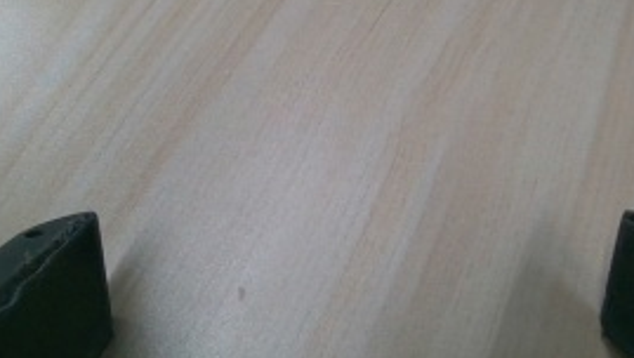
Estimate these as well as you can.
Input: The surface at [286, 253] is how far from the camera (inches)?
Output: 4.1
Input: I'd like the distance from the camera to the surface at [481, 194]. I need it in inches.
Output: 4.4
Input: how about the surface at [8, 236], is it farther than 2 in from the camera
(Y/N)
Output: Y
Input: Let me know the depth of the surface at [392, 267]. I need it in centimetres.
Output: 10.4
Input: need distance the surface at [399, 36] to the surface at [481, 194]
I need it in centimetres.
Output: 4.7
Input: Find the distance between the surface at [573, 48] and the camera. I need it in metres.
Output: 0.133
